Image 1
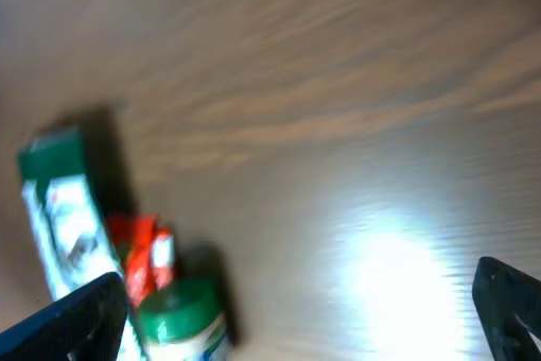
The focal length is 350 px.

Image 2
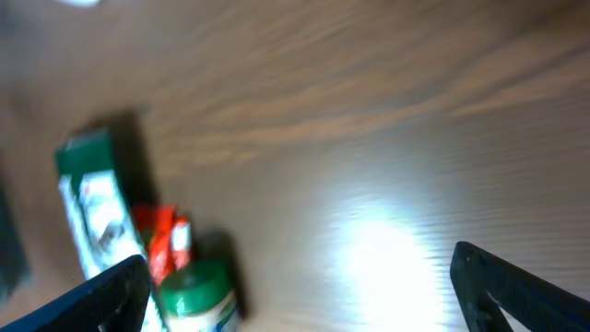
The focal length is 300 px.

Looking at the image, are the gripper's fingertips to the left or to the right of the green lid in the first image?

right

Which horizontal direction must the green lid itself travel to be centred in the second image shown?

right

